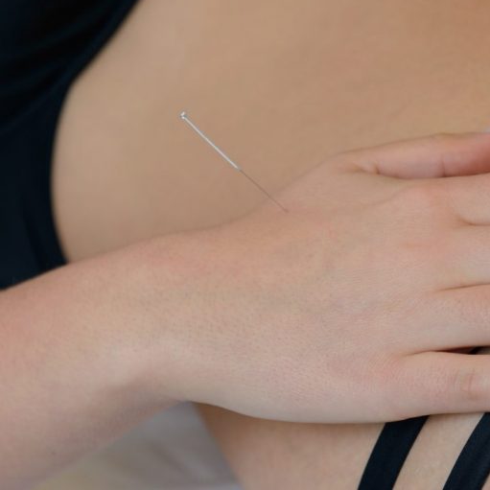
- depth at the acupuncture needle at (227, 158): 42.4 centimeters
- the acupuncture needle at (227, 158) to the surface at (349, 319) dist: 9.1 centimeters
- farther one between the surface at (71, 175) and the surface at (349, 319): the surface at (71, 175)
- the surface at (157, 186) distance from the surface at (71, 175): 4.6 centimeters
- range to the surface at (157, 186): 46.4 centimeters
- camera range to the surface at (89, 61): 51.1 centimeters
